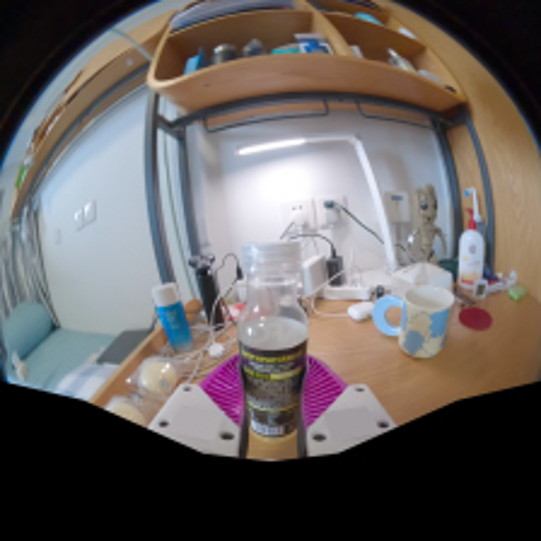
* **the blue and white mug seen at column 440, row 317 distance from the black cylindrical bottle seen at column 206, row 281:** 0.410 m.
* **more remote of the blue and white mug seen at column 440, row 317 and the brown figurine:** The brown figurine.
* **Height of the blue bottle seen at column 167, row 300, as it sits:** 0.123 m.
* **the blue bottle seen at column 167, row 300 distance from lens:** 0.323 m.
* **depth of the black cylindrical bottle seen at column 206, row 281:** 0.413 m.
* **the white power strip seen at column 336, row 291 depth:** 0.478 m.
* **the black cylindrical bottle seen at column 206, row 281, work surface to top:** 0.131 m.
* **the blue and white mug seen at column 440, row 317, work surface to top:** 0.084 m.
